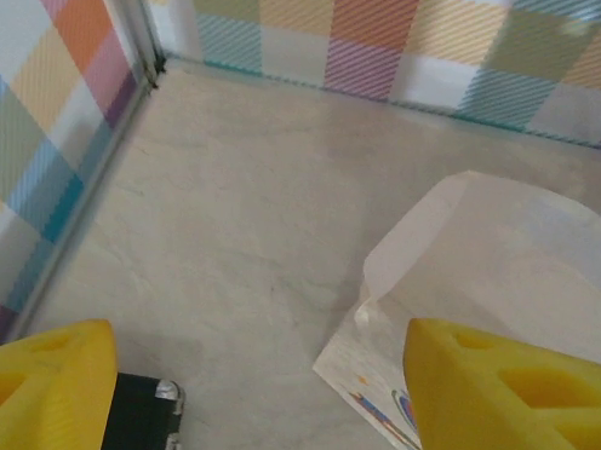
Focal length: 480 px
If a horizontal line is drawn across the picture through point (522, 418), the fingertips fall above it.
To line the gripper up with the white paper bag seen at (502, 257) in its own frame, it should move 17 cm to the right and 13 cm down.
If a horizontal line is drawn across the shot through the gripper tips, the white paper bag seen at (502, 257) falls above it.
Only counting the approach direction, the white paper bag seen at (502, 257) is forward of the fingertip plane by 20 cm.
